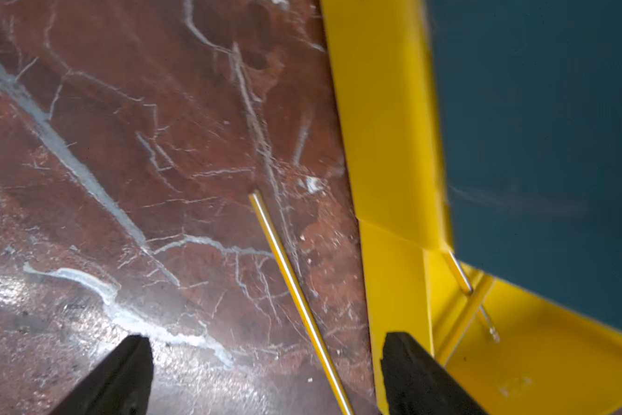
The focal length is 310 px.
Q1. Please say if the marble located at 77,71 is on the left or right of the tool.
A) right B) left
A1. B

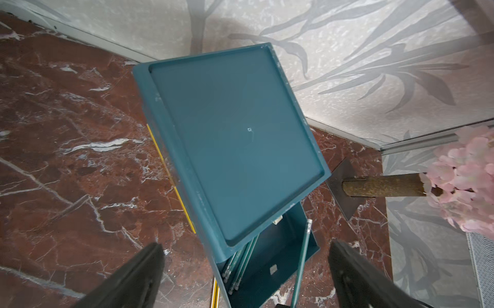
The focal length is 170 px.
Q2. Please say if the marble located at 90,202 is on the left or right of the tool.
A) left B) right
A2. A

